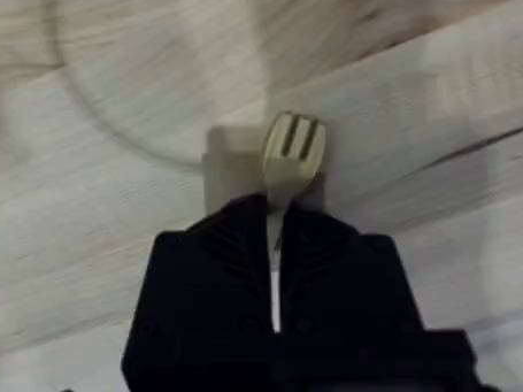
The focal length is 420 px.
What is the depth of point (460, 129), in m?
0.19
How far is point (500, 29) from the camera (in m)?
0.17
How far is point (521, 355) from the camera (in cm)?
26.2
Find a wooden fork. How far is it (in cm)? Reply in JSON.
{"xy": [292, 151], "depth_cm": 18.8}
